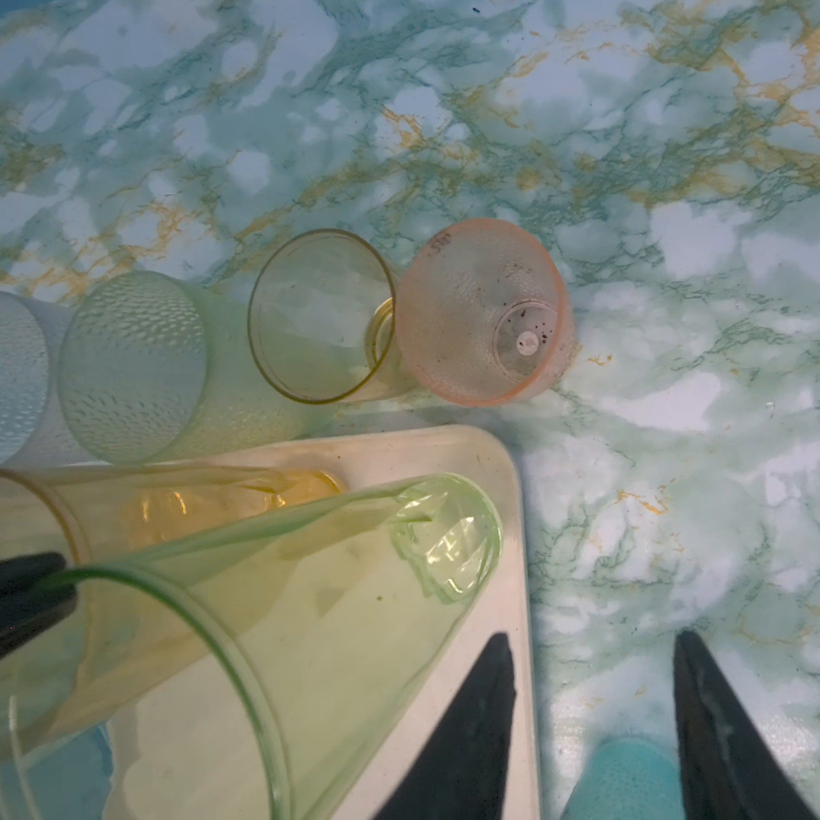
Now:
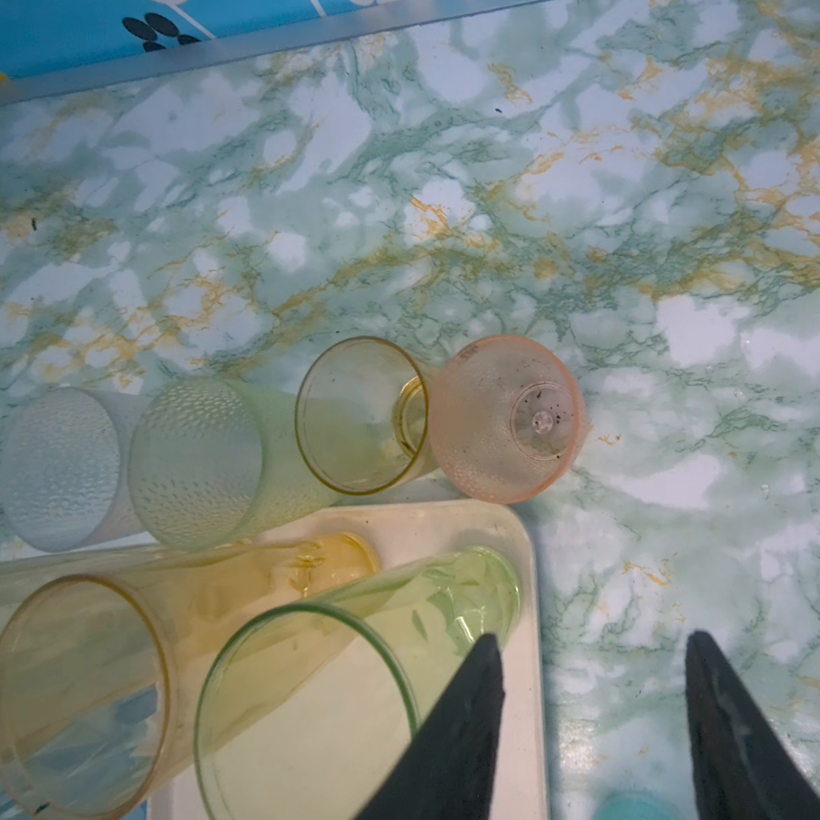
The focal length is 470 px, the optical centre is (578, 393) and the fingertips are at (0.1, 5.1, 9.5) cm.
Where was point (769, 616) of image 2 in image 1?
[775, 542]
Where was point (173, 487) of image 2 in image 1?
[110, 397]
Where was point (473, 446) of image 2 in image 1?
[450, 359]
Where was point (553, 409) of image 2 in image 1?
[538, 328]
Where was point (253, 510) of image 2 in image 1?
[198, 418]
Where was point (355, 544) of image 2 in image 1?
[326, 479]
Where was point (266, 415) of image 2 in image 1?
[213, 313]
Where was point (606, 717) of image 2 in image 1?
[599, 657]
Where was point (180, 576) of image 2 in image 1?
[108, 480]
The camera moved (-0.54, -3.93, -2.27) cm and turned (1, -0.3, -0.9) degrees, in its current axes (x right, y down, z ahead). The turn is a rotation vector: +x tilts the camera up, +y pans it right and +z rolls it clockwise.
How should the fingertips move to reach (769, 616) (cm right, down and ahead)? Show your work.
In image 1: (775, 542)
Lens distortion: small, but non-square pixels can throw off triangulation
Depth by eye ≈ 26.6 cm
Right of the camera ≈ 10.8 cm
Down from the camera ≈ 11.8 cm
From the fingertips = (right, down, depth) - fingertips = (10.8, 11.8, 26.6) - (0.1, 5.1, 9.5) = (10.7, 6.7, 17.1) cm
Is that point where the fingertips would close? no
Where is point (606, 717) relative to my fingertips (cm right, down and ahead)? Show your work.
In image 1: (599, 657)
Lens distortion: small, but non-square pixels can throw off triangulation
Depth by eye ≈ 27.4 cm
Right of the camera ≈ 1.6 cm
Down from the camera ≈ 17.7 cm
From the fingertips = (right, down, depth) - fingertips = (1.6, 17.7, 27.4) - (0.1, 5.1, 9.5) = (1.5, 12.6, 17.9) cm
Is that point where the fingertips would close? no
